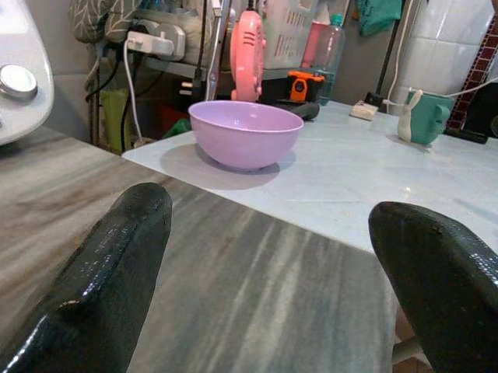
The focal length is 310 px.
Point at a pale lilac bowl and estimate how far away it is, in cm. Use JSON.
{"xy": [244, 135], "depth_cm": 34.2}
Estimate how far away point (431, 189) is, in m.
0.429
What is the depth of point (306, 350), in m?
0.175
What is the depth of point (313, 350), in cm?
17.6
